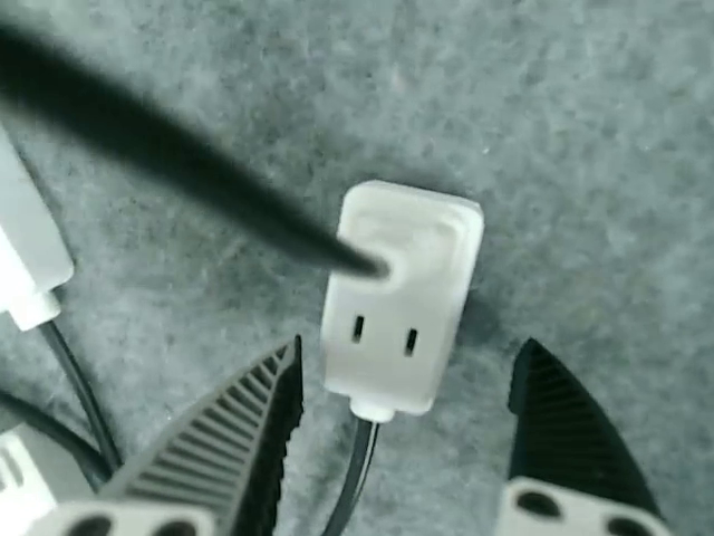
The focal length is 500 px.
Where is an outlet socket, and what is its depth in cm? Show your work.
Location: (402, 296)
Edges: (372, 419), (418, 189)
Size in pixels = sqrt((418 - 372)^2 + (419 - 189)^2) = 235 px
True size ≈ 5.4 cm
Depth = focal length * true size / size in pixels = 500 * 5.4 / 235 = 11.5 cm
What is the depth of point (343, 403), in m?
0.131
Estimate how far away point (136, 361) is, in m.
0.137
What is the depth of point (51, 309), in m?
0.130
